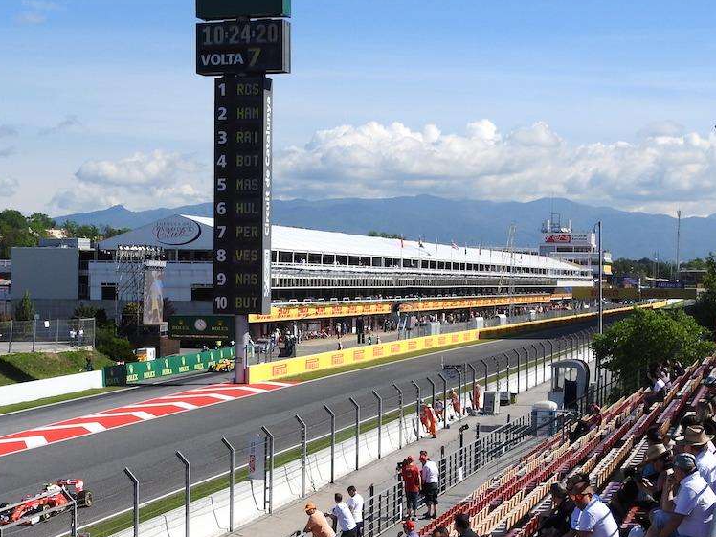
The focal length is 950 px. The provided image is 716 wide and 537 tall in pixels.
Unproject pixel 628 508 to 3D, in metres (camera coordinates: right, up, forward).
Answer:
(2.87, -2.55, 10.03)

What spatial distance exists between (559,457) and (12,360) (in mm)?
35103

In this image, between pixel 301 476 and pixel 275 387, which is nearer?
pixel 301 476

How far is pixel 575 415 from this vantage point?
34.1 meters

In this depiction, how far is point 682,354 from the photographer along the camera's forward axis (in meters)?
39.8

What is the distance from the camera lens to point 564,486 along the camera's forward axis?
1006 centimetres

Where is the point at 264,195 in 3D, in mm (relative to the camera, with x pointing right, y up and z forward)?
(-4525, 3540, 46197)

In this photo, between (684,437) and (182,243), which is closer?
(684,437)

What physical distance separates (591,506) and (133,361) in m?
49.7

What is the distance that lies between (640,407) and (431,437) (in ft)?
40.1

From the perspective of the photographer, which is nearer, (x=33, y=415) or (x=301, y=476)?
(x=301, y=476)

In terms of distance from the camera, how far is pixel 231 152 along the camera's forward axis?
151ft

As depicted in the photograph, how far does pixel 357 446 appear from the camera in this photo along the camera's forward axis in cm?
2761

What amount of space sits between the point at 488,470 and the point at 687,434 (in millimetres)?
21259

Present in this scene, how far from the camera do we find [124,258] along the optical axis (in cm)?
7392

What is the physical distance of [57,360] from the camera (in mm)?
50565

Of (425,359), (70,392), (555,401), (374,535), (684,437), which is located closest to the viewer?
(684,437)

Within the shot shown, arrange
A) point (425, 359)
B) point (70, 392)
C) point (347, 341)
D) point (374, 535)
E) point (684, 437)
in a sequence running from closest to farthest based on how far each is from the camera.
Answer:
point (684, 437) < point (374, 535) < point (70, 392) < point (425, 359) < point (347, 341)

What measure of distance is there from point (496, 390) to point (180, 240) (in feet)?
141

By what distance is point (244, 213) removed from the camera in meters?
46.2

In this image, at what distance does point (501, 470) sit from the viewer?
26.9 meters

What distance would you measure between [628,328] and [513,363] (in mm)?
16979

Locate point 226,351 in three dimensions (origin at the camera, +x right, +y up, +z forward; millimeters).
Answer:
(-7613, -4815, 55494)
